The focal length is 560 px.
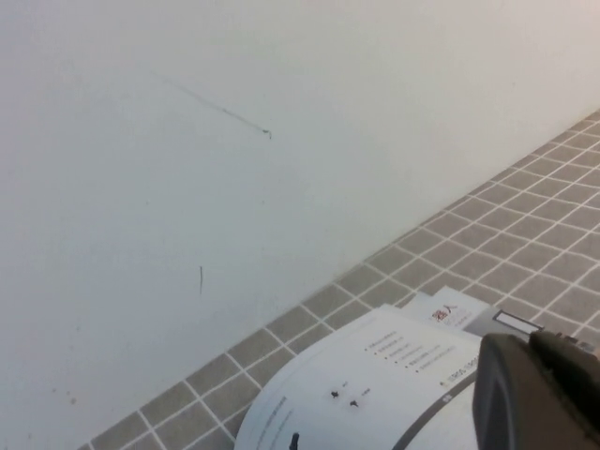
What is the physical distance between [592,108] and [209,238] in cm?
67.8

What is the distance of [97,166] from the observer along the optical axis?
0.449 metres

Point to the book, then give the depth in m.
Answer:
[375, 375], 0.456 m

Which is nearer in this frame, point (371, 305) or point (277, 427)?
point (277, 427)

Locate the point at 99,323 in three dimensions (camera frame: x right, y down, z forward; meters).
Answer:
(-0.170, 0.079, 0.494)

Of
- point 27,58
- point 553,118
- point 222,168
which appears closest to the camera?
point 27,58

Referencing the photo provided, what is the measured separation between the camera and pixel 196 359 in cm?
57.2

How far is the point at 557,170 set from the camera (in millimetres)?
766

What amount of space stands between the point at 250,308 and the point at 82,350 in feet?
0.567

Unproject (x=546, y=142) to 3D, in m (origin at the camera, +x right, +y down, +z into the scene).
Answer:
(0.371, -0.133, 0.848)

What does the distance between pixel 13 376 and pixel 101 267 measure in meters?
0.109

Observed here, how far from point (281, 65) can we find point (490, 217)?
1.096 feet

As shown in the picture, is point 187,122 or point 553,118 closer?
point 187,122

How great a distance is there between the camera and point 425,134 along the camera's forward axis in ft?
2.238

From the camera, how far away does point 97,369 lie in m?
0.507

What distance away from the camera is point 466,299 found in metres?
0.552

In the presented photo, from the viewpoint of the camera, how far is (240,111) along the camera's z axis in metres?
0.516

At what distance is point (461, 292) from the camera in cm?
58.0
